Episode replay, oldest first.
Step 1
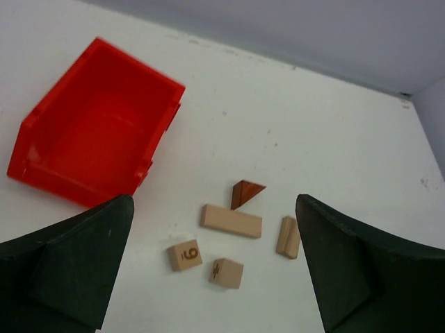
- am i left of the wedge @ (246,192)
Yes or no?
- Yes.
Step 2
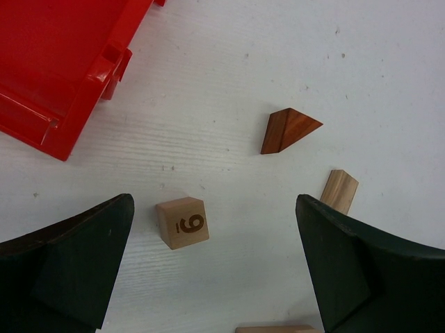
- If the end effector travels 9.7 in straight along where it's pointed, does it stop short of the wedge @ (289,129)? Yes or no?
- No.
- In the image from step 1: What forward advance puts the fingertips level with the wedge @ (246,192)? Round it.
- Around 6 in.
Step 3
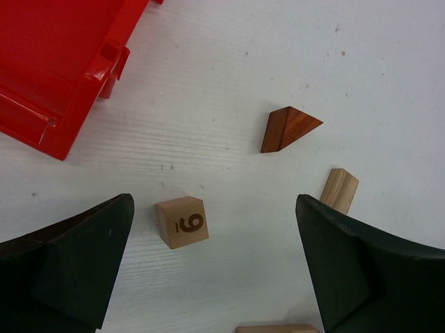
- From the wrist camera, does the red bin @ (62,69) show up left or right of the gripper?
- Left.
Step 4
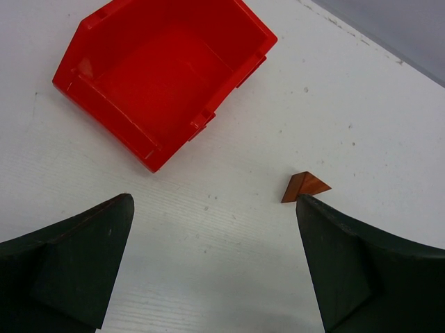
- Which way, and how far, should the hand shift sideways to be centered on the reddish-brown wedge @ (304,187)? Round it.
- Right: 4 in.
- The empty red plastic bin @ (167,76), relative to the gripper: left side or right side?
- Left.
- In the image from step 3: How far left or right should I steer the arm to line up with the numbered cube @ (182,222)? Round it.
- Left: 1 in.
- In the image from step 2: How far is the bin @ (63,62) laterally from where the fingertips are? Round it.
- Left: 4 in.
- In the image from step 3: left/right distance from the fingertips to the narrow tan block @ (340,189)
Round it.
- Right: 5 in.
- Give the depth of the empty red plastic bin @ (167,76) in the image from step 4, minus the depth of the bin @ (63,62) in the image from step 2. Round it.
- 5 in.
